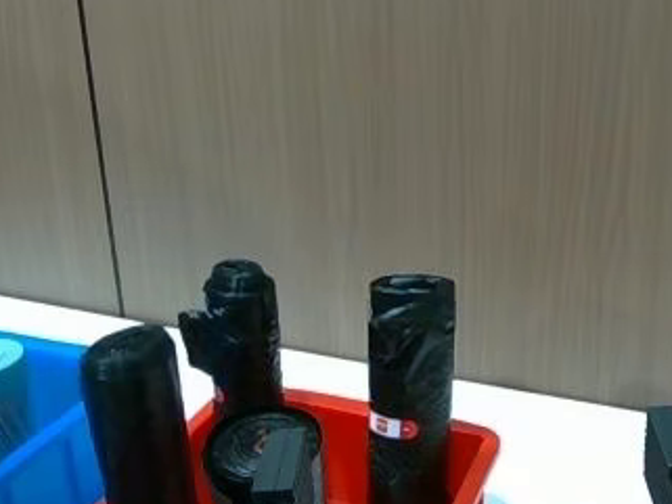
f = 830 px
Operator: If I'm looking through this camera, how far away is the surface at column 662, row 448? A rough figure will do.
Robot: The surface at column 662, row 448 sits about 146 millimetres away.
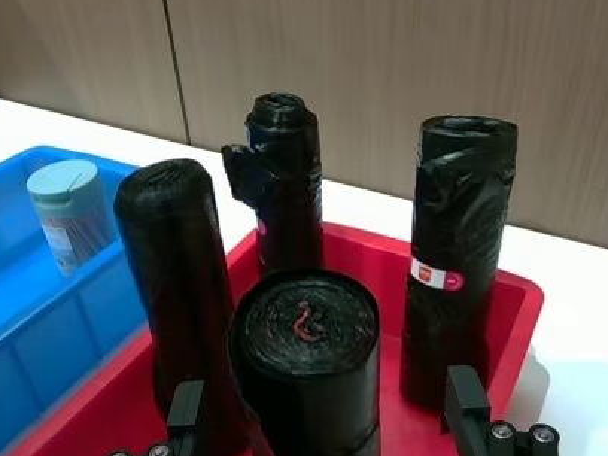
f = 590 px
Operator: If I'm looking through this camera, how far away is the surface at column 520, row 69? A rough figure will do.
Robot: The surface at column 520, row 69 sits about 422 millimetres away.
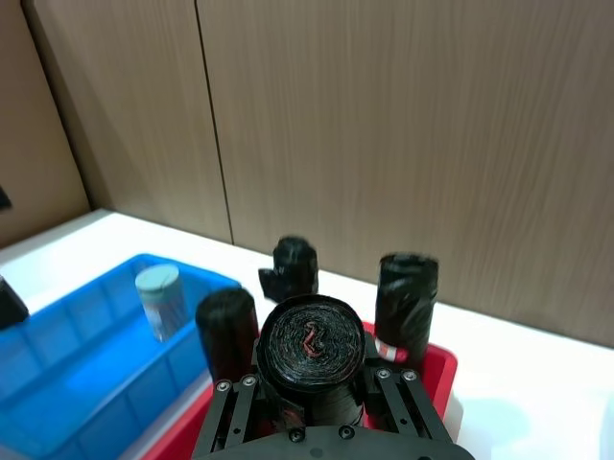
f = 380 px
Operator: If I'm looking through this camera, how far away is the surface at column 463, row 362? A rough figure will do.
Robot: The surface at column 463, row 362 sits about 415 millimetres away.
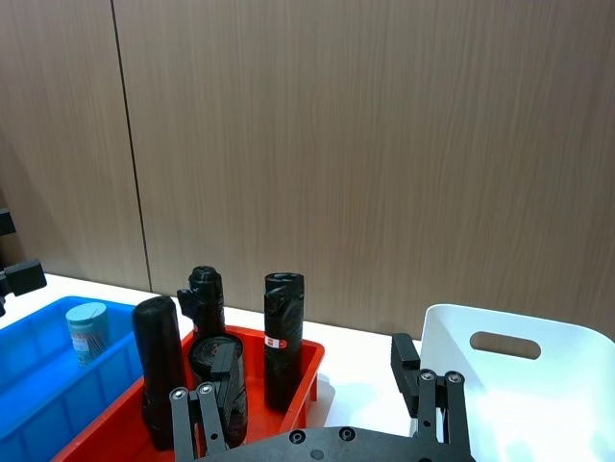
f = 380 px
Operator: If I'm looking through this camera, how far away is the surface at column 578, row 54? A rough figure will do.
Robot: The surface at column 578, row 54 sits about 423 millimetres away.
